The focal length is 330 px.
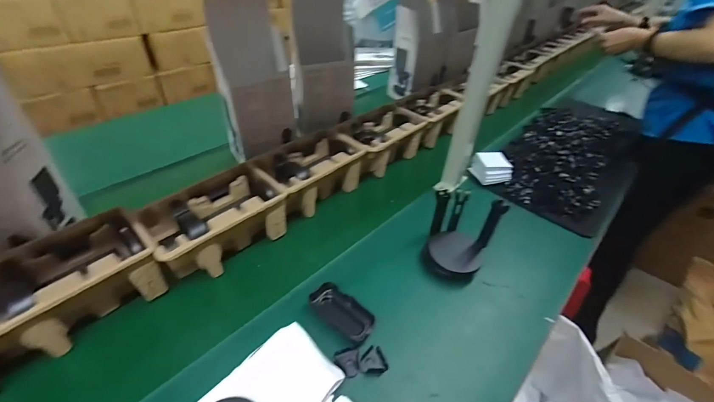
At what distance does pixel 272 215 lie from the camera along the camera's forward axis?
61.5 centimetres

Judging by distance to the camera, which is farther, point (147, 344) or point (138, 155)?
point (138, 155)

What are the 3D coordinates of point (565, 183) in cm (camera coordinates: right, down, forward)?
(50.3, -4.3, 79.3)

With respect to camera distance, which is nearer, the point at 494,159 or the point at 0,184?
the point at 0,184

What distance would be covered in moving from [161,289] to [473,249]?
550 mm

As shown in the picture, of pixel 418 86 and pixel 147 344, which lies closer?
pixel 147 344

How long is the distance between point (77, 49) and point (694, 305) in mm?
2432

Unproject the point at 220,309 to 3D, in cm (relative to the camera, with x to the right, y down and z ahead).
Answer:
(-27.4, 21.8, 66.1)

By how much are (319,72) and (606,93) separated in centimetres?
119.0

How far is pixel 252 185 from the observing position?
0.64 meters

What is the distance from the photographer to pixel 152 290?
52.4cm

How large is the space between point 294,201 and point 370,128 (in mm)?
287

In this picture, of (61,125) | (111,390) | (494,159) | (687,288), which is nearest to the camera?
(111,390)

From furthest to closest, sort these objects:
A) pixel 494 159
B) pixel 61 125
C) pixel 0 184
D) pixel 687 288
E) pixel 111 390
1. pixel 61 125
2. pixel 687 288
3. pixel 494 159
4. pixel 111 390
5. pixel 0 184

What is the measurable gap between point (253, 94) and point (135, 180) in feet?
1.45

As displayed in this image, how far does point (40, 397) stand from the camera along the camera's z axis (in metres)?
0.47

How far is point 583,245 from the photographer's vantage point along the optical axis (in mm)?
676

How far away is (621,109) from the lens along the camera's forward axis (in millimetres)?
1238

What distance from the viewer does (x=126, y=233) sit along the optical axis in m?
0.52

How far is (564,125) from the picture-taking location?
927 millimetres

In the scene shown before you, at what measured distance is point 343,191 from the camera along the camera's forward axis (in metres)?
0.78

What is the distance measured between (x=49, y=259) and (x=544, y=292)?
30.92 inches

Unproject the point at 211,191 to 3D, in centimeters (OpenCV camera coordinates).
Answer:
(-27.4, -1.7, 61.5)
